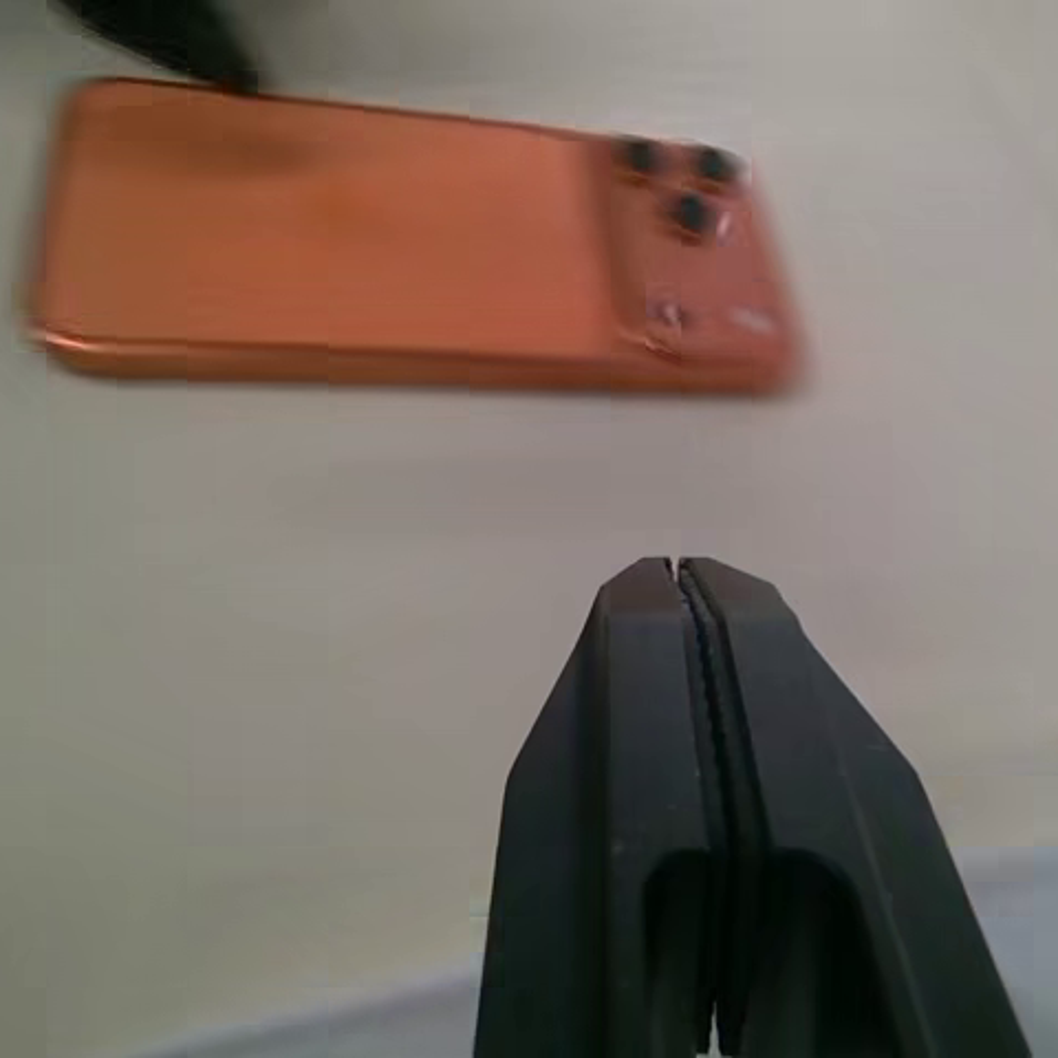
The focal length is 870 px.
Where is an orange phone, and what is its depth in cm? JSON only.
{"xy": [651, 230], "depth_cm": 23.3}
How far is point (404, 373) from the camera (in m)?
0.20
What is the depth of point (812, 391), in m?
0.24
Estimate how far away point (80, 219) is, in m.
0.19
